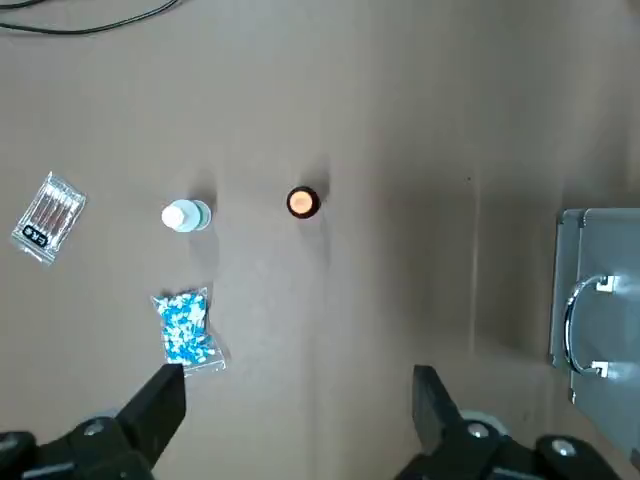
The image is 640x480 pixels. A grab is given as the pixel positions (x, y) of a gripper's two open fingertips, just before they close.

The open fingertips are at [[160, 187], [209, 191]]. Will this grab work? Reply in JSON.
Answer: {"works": false, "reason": "misses"}

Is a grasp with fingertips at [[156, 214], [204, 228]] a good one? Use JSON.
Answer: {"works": true}

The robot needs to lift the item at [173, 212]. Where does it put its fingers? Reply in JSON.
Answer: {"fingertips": [[165, 204], [191, 235]]}

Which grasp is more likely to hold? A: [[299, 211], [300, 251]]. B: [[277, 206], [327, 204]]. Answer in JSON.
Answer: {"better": "B", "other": "finger_hits_object"}

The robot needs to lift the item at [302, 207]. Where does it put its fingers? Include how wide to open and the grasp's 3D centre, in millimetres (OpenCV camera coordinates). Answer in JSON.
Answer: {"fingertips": [[281, 203], [323, 203]], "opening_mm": 58, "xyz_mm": [-27, -58, 540]}

